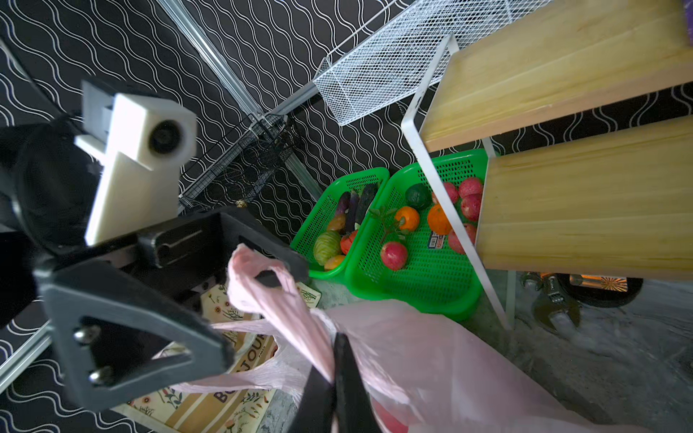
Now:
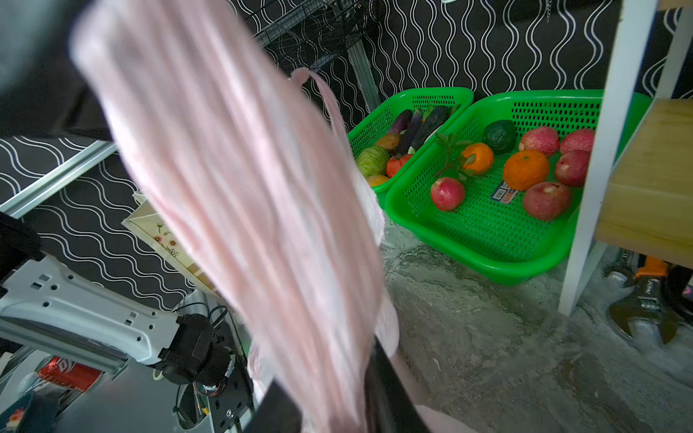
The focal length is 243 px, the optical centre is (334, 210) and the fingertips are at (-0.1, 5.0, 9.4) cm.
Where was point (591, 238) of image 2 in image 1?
[483, 267]
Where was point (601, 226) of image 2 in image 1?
[483, 257]
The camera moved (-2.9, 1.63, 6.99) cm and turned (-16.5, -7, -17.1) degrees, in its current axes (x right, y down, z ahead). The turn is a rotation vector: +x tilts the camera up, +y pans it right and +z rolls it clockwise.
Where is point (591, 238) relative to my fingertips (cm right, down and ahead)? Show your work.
Same point in image 1: (483, 267)
Lens distortion: small
Without the rotation = (483, 267) rotated by (16.5, 7, 17.1) degrees = (503, 245)
Shift in x = 503 − 591 = -88 px
Pixels from centre = 503 − 334 = 169 px
Depth = (focal length × move right − pixels from centre × move ahead) ÷ shift = (243 × (-2.9) − 169 × 6.99) ÷ (-88) = (-704.7 − 1181.31) ÷ (-88) = -1886.01 ÷ (-88) = 21.4 cm
Right of the camera ≈ 22.8 cm
Down from the camera ≈ 2.4 cm
From the fingertips = (right, down, depth) − fingertips = (22.8, 2.4, 21.4) − (-0.1, 5.0, 9.4) = (22.9, -2.6, 12.0) cm
If I closed now, would that point be between the fingertips? no
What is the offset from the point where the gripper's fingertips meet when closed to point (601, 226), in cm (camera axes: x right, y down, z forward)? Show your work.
Same point in image 1: (483, 257)
Lens distortion: small
Without the rotation = (483, 257) rotated by (16.5, 7, 17.1) degrees = (508, 236)
Shift in x = 508 − 601 = -93 px
Pixels from centre = 508 − 334 = 174 px
Depth = (focal length × move right − pixels from centre × move ahead) ÷ shift = (243 × (-2.9) − 174 × 6.99) ÷ (-93) = (-704.7 − 1216.26) ÷ (-93) = -1920.96 ÷ (-93) = 20.7 cm
Right of the camera ≈ 22.9 cm
Down from the camera ≈ 1.3 cm
From the fingertips = (right, down, depth) − fingertips = (22.9, 1.3, 20.7) − (-0.1, 5.0, 9.4) = (23.0, -3.7, 11.3) cm
If I closed now, would that point be between the fingertips? no
